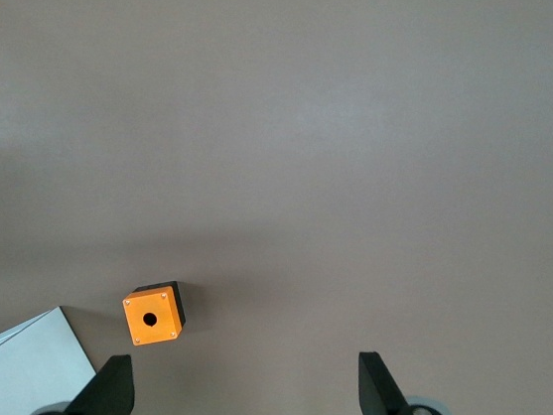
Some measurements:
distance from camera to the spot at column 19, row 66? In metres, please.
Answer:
0.604 m
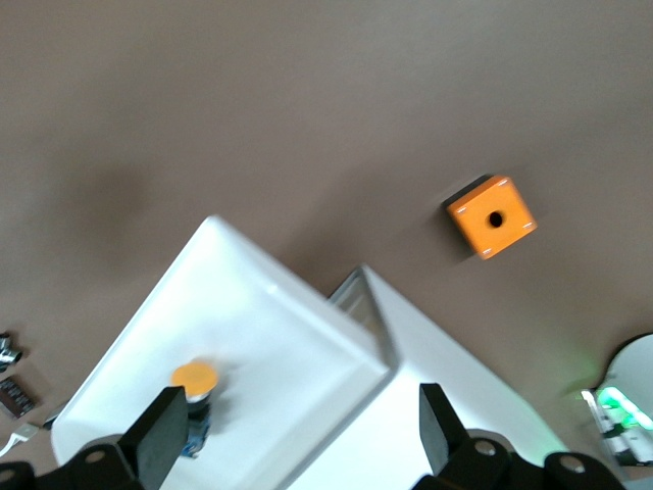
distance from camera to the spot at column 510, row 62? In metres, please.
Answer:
0.490 m
